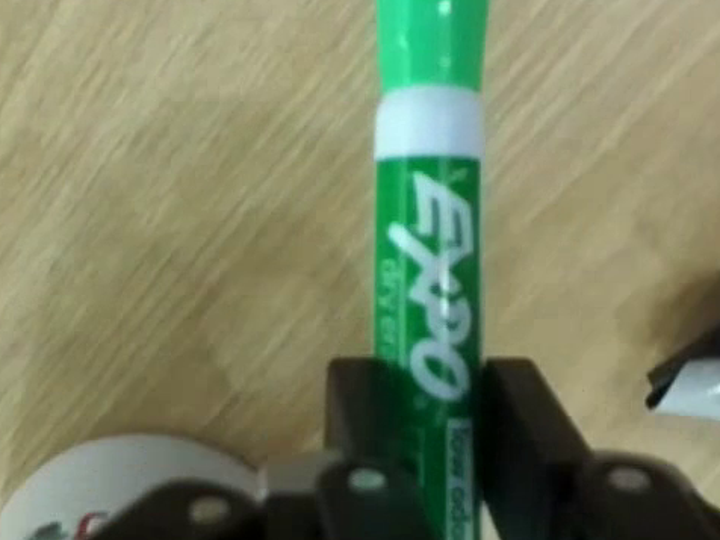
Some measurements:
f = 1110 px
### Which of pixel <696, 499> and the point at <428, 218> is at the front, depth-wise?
pixel <696, 499>

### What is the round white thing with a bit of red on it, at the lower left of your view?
I can't tell for sure, but it is a white, rounded object with red and dark markings, only partly in view.

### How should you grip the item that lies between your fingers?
I should close my fingers gently on both sides of its barrel, keeping clear of the cap so it doesn't come off.

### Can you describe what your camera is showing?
A green Expo dry erase marker lies between my dark gripper fingers over a light wood-grain surface, with a round white object at the lower left and a black-and-white object partly visible at the right.

